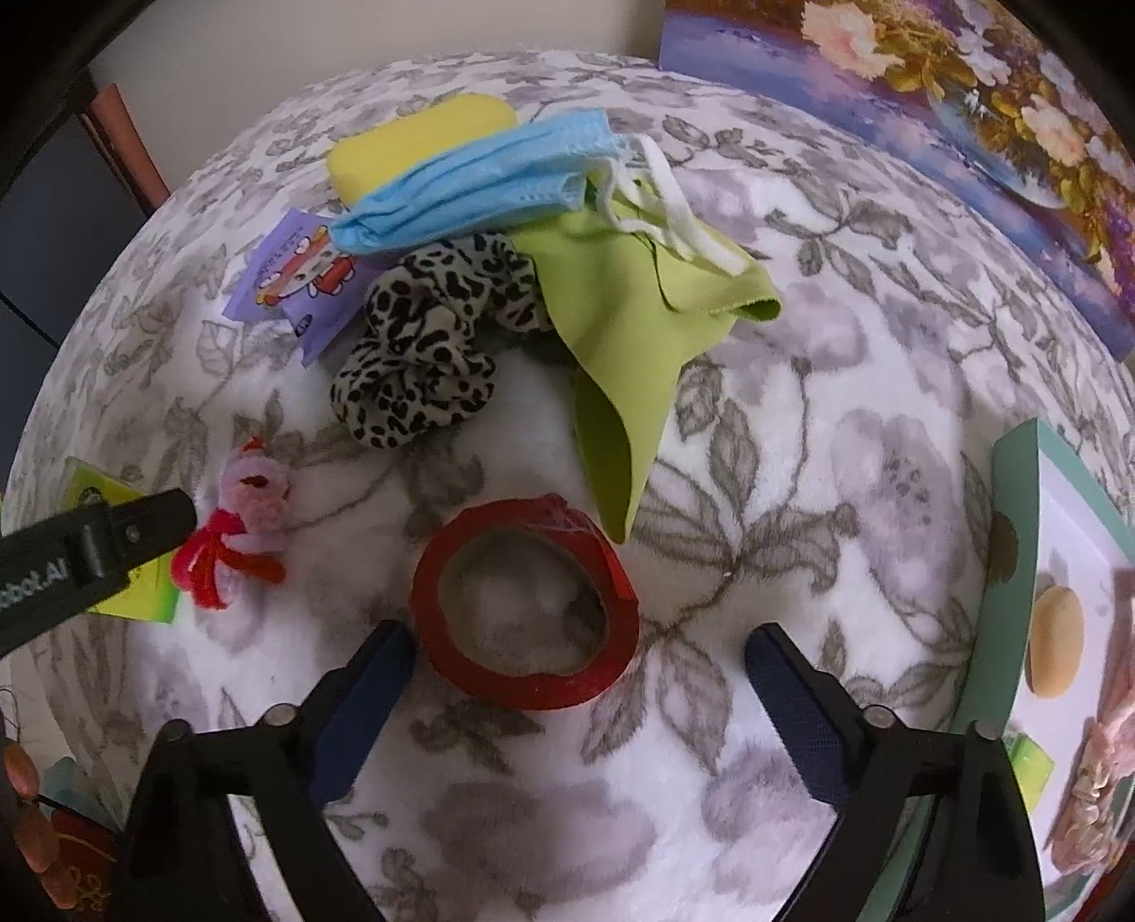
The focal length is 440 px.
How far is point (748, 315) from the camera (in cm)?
10.0
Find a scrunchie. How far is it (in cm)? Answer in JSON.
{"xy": [416, 372], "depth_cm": 11.1}
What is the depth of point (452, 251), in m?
0.102
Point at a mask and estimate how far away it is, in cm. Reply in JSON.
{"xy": [502, 181], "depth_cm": 8.7}
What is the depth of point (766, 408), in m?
0.132
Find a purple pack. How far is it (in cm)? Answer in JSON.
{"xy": [297, 276], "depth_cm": 12.1}
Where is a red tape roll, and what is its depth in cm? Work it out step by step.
Pixel: (550, 516)
Endpoints: (493, 502), (555, 708)
Size in pixels = √((555 − 493)² + (708 − 502)²) = 215 px
Physical size ≈ 5.3 cm
Depth = focal length × physical size / size in pixels = 440 × 5.3 / 215 = 10.8 cm
